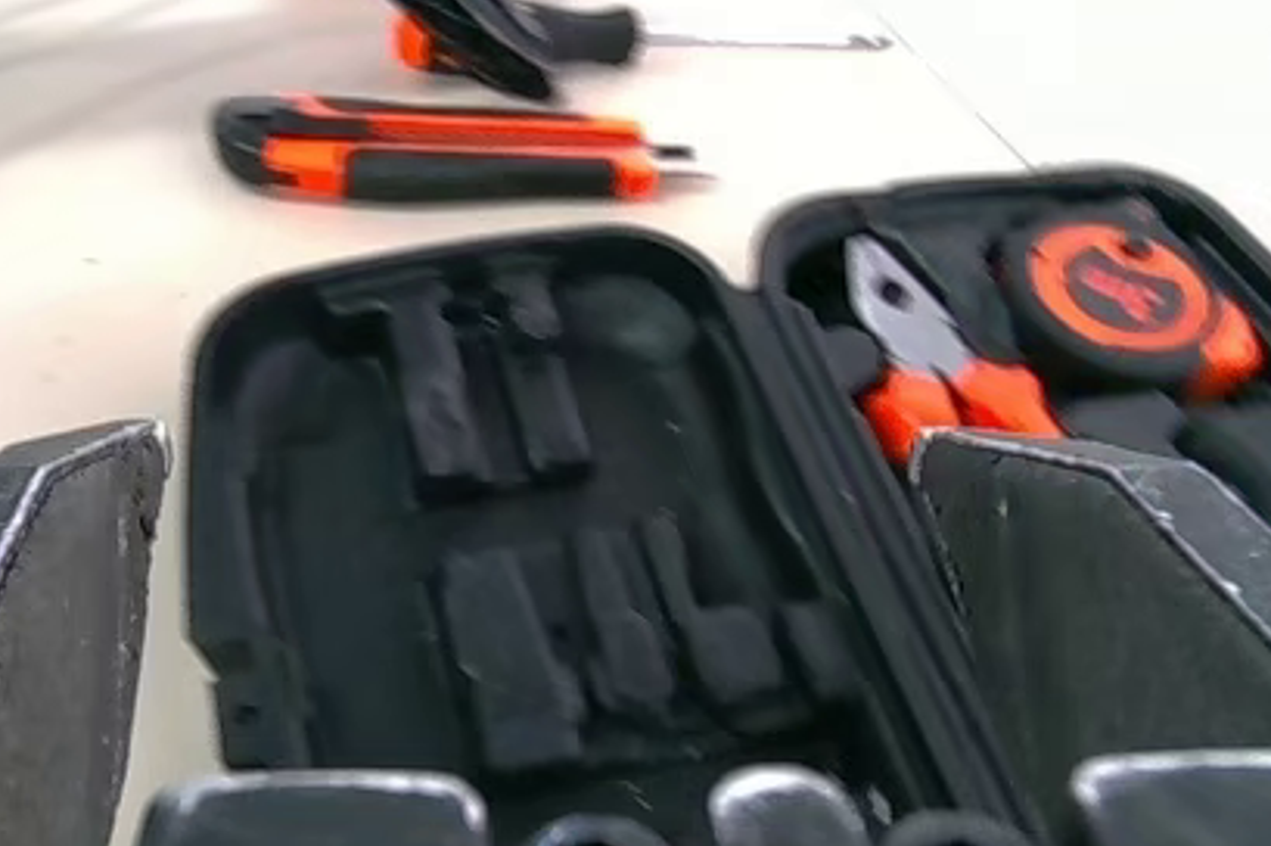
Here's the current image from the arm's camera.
Q1. Range to the orange screwdriver near (296, 144) (inches)?
A1. 14.7 inches

Q2. The orange screwdriver near (296, 144): how long (inches)?
A2. 5.8 inches

Q3. How wide must the gripper open to fit around the orange screwdriver near (296, 144) (inches)?
A3. 1.2 inches

